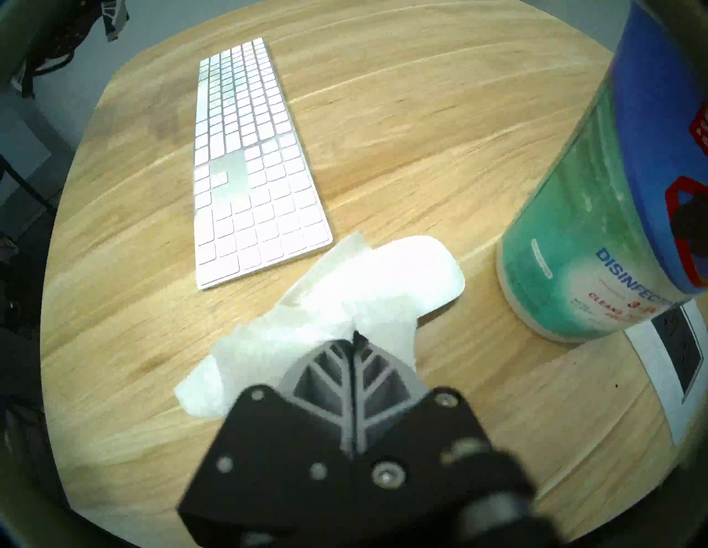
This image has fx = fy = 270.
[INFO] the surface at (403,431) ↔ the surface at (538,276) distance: 130 mm
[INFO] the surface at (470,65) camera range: 323 mm
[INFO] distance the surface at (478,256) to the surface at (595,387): 130 mm
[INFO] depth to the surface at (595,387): 156 mm
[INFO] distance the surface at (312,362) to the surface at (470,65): 422 mm
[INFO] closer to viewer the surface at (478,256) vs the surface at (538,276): the surface at (538,276)
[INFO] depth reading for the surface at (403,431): 61 mm
